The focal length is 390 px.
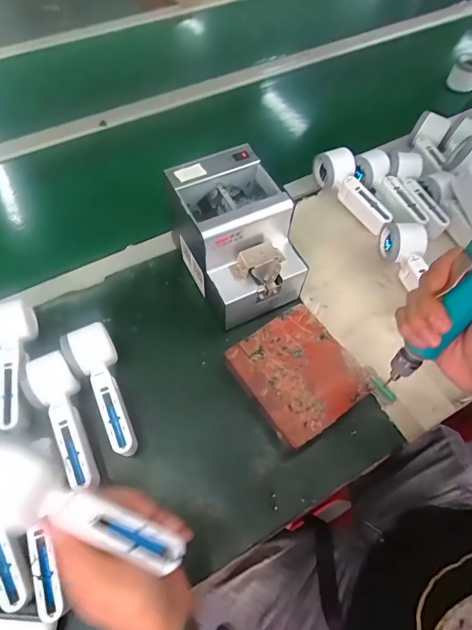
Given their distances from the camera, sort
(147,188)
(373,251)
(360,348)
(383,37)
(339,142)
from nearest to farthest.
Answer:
(360,348)
(373,251)
(383,37)
(147,188)
(339,142)

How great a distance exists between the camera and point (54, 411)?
0.433 meters

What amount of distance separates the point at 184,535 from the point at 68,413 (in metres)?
0.208

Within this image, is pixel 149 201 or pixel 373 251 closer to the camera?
pixel 373 251

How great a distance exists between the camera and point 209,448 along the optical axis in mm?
468

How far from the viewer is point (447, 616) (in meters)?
0.300

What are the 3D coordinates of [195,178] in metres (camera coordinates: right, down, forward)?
(-0.049, -0.167, 0.471)

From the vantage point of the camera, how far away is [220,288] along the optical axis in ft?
1.565

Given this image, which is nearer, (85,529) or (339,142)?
(85,529)

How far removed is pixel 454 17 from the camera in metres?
0.976

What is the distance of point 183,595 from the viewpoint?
12.61 inches

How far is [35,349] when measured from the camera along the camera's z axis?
509 millimetres

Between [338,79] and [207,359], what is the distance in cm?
90.9

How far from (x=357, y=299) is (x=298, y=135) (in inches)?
36.92

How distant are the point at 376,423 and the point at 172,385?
0.859ft

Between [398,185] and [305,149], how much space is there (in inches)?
34.28

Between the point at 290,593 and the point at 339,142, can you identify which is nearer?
the point at 290,593

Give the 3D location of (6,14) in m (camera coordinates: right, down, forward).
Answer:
(-0.843, -1.104, 1.414)

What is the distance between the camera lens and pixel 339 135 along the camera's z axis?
4.522 feet

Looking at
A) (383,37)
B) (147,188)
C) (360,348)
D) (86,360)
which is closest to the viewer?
(86,360)

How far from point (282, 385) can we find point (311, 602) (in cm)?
29.6

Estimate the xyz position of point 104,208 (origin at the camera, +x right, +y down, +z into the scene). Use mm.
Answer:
(-432, -349, 1262)

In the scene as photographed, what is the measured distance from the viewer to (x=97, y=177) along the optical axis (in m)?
1.173
